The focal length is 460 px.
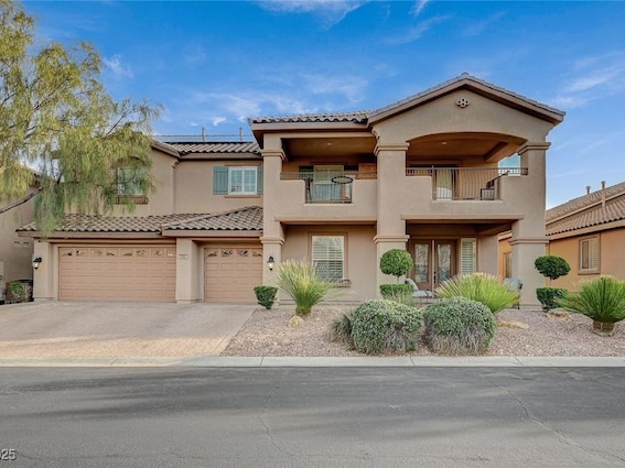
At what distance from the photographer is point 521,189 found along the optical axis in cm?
1616

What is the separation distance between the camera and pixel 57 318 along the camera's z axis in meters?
14.2

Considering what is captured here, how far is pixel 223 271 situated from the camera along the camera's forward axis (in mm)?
18173

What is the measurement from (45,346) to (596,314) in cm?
1377

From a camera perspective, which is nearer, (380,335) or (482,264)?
(380,335)

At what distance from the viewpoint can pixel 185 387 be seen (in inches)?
306

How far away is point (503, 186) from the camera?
53.0 ft

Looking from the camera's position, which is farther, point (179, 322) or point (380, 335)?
point (179, 322)

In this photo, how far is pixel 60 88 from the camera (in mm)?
13836

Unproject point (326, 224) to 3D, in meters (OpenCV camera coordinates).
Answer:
(0.55, -0.38, 17.85)

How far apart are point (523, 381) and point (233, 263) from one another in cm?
1220

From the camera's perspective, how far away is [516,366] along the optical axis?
31.1ft

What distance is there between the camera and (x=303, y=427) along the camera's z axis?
227 inches

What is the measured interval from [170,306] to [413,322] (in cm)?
947

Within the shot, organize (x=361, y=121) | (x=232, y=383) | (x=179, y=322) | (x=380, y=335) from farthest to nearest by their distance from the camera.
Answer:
(x=361, y=121) > (x=179, y=322) > (x=380, y=335) > (x=232, y=383)

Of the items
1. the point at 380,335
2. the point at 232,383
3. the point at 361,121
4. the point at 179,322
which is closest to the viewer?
the point at 232,383

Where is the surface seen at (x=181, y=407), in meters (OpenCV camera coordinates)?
(-1.88, 2.49, 6.57)

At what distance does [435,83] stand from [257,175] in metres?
7.90

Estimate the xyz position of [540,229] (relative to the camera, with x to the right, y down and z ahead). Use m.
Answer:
(7.86, -0.15, 16.01)

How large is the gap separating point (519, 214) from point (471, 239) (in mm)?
2844

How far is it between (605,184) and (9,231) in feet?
92.7

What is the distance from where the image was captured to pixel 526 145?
1629 centimetres

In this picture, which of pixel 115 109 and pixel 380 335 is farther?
pixel 115 109
